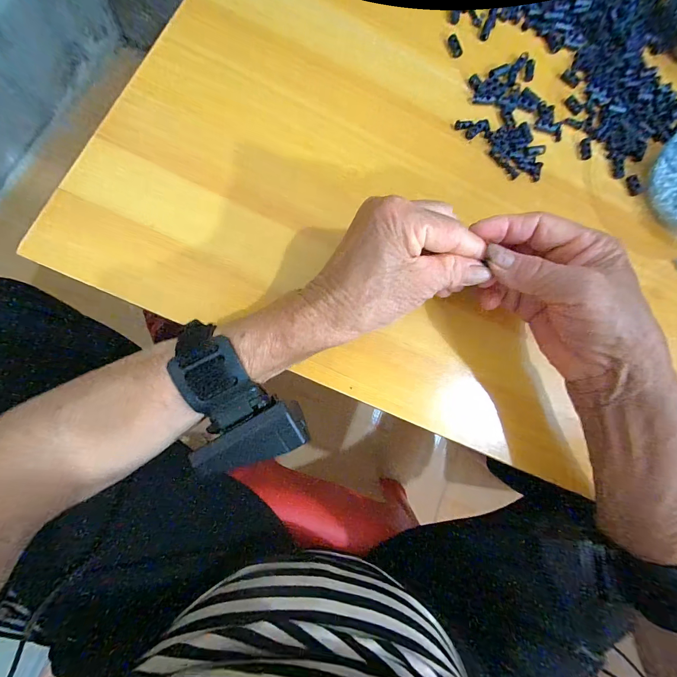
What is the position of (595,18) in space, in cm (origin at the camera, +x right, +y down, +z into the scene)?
(25.0, -31.2, 33.0)

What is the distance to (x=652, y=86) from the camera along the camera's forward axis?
1.078ft

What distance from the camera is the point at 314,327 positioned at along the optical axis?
0.196 metres

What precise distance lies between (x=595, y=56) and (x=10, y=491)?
0.563 metres

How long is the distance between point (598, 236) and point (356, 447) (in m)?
0.621

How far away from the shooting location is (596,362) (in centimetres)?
20.6

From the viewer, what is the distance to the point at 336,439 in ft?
2.427

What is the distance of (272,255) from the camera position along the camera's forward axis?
0.846 feet

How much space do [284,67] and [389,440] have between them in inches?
25.78

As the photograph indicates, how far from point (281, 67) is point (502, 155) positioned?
208 millimetres

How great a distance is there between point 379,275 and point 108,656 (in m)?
0.383

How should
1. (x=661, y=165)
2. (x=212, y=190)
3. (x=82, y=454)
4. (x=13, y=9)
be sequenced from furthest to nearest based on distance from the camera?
(x=13, y=9), (x=661, y=165), (x=212, y=190), (x=82, y=454)

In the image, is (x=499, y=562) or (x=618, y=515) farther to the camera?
(x=499, y=562)

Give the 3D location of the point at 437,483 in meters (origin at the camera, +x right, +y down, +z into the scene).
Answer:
(0.224, 0.327, 0.766)

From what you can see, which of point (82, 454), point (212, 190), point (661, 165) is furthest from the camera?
point (661, 165)

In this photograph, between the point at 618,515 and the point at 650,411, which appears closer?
the point at 650,411

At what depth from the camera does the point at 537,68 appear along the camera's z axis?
0.321 metres

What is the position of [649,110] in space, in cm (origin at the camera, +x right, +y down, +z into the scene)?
(29.9, -21.9, 32.5)

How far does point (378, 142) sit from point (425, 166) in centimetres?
4.5

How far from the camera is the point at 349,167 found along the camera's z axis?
0.282 m

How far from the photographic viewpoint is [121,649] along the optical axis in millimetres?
289

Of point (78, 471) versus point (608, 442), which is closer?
point (78, 471)

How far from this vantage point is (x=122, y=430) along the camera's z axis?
0.180 m
